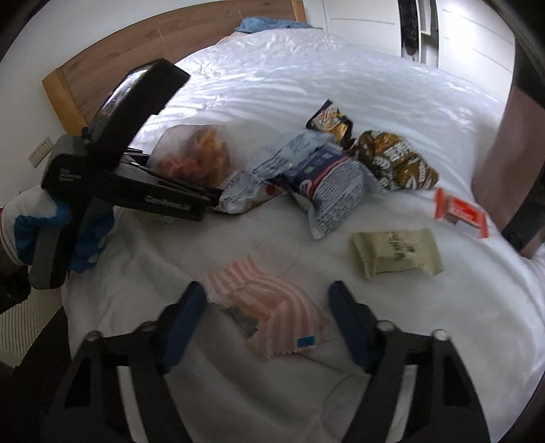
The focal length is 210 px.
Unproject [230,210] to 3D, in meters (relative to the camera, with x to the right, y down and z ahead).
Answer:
(-0.029, -0.015, 0.169)

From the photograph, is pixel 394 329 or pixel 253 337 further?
pixel 253 337

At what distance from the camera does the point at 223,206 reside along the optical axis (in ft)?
0.555

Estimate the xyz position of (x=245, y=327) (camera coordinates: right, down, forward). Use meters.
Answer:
(-0.011, 0.050, 0.098)

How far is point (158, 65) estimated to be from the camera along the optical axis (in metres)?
0.088

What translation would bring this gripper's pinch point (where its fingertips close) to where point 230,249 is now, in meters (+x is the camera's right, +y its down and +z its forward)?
(-0.027, -0.022, 0.019)

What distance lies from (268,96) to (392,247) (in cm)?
36.3

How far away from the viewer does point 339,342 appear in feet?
0.313

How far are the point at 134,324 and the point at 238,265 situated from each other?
0.084 metres

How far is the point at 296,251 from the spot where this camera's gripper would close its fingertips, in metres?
0.030

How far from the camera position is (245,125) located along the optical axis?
0.280 metres

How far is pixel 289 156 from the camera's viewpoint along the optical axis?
0.194 metres

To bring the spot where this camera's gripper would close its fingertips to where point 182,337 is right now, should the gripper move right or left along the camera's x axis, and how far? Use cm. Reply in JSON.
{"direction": "left", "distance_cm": 3.8}

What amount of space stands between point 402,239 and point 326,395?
10.5cm

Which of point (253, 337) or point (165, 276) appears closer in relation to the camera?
point (253, 337)

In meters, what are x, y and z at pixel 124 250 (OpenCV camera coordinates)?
(-0.123, 0.019, 0.152)

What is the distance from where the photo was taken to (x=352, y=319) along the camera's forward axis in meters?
0.082

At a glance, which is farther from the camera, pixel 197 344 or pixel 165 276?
pixel 165 276

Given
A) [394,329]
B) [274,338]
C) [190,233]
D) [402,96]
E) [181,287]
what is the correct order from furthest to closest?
[402,96] → [190,233] → [181,287] → [274,338] → [394,329]

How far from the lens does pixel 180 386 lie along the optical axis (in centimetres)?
8.4

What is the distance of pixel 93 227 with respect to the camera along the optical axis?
131mm

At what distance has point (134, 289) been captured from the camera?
0.125m

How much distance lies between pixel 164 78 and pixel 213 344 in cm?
16.3

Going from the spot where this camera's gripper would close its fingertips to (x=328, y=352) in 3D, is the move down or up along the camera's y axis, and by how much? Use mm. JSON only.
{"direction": "down", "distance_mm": 29}

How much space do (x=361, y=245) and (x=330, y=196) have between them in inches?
1.60

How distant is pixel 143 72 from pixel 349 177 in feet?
0.553

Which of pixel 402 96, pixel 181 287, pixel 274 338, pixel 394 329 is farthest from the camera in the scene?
pixel 402 96
